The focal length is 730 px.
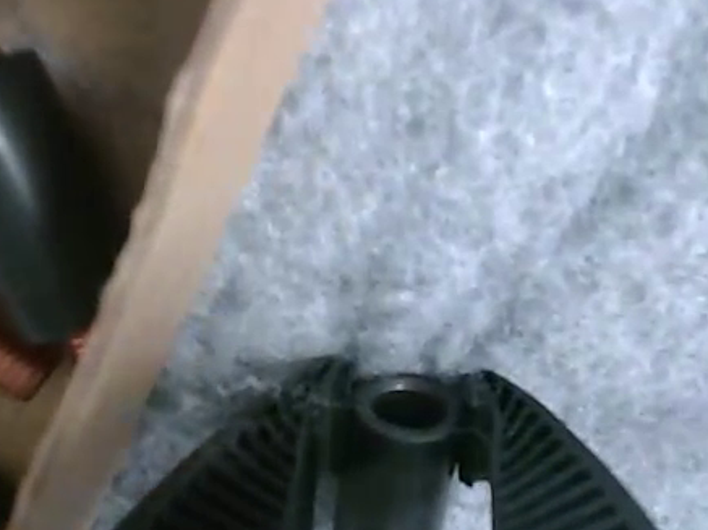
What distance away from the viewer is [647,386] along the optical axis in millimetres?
139

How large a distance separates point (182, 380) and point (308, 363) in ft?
0.078

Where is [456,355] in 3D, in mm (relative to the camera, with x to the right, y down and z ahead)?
(19, 17, 138)

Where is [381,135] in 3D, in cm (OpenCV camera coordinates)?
(0.5, -2.2, 12.2)

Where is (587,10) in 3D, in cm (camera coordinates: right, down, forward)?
(3.6, -4.0, 11.0)

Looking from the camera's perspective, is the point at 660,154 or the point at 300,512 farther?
the point at 660,154

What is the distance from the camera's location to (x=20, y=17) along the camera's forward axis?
119mm

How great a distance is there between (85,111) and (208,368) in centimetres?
5.1

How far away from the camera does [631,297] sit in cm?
13.2

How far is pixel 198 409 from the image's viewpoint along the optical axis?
0.478ft

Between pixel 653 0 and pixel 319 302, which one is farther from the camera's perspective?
pixel 319 302

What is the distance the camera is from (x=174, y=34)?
0.389 feet

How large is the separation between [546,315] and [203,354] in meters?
0.065

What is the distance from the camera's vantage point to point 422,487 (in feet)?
0.384

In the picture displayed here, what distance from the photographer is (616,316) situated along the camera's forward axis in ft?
0.440

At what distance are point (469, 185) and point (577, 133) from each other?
0.020 metres

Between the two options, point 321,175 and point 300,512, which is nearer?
point 300,512

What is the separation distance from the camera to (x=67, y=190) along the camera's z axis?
0.368 feet

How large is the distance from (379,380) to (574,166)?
1.98 inches

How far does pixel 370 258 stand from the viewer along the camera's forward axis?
0.430ft

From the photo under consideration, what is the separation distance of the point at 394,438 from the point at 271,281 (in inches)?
1.52
